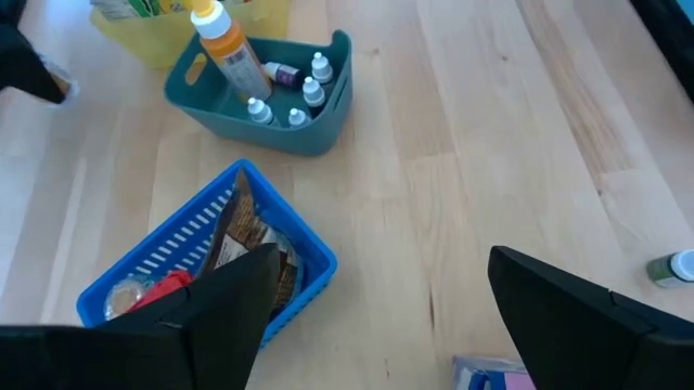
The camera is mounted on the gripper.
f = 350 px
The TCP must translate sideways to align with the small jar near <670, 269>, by 0.188 m right.
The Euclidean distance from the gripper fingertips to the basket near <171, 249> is 0.213 m.
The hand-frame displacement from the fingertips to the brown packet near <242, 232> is 0.073 m left, 0.033 m down and 0.088 m forward.
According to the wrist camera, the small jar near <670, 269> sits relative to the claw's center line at 0.059 m down.
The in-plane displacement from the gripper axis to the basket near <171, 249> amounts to 0.146 m left and 0.071 m down.
